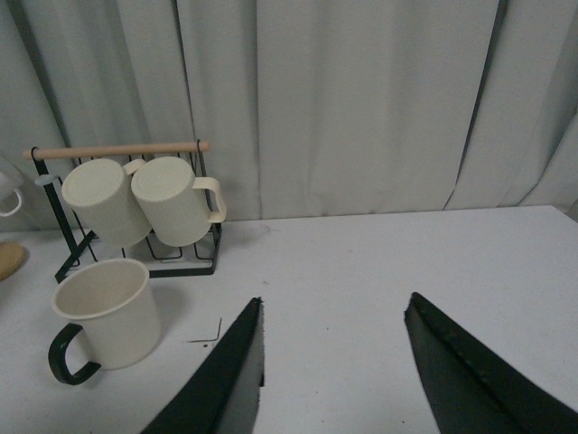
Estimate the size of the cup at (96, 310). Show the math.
Real size ≈ 11.5 cm
Endpoints: (87, 266), (110, 369)
Size in the image = sqrt((110 - 87)^2 + (369 - 266)^2) = 106 px
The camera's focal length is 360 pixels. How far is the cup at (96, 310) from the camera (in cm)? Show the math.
Distance from the camera = focal length * real size / size in the image = 360 * 11.5 / 106 = 39.1 cm
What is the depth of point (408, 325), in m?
0.10
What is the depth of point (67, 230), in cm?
53.3
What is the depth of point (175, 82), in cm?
49.3
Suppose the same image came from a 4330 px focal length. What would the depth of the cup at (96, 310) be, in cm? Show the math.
Distance from the camera = focal length * real size / size in the image = 4330 * 11.5 / 106 = 469.8 cm
